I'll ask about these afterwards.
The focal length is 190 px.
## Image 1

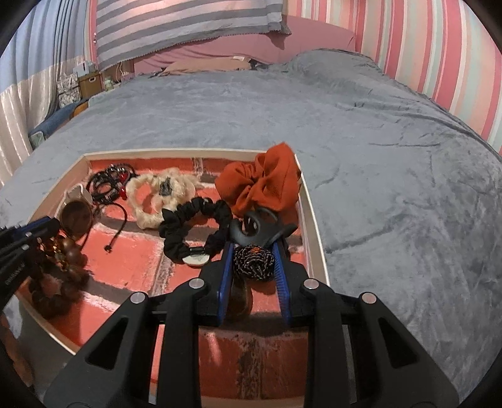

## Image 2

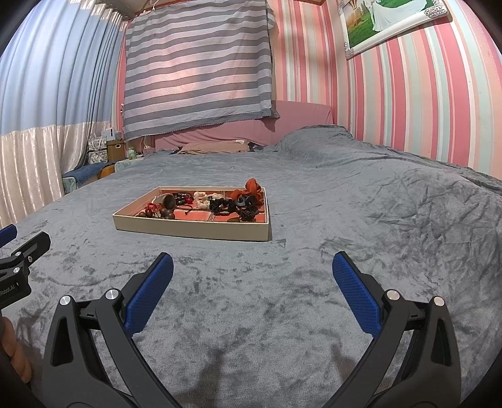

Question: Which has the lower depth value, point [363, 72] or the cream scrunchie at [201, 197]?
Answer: the cream scrunchie at [201, 197]

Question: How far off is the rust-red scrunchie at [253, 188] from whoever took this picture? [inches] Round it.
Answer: 18 in

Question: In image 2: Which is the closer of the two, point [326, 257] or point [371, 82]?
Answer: point [326, 257]

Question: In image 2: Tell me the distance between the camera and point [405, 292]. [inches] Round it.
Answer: 7 in

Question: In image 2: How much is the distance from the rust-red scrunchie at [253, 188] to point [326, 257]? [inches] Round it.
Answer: 10 in

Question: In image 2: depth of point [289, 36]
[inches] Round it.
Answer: 66 in

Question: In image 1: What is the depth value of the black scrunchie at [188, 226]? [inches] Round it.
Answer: 7 in

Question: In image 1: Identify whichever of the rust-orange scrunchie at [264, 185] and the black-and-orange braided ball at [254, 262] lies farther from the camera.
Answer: the rust-orange scrunchie

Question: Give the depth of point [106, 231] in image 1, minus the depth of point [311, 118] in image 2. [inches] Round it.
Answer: -69 in

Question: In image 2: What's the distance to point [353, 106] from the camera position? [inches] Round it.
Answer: 60 in

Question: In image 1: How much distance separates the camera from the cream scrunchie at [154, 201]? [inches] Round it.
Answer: 7 in

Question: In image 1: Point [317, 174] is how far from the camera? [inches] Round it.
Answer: 10 in

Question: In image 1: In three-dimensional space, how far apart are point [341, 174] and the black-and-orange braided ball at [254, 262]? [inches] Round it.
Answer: 8 in

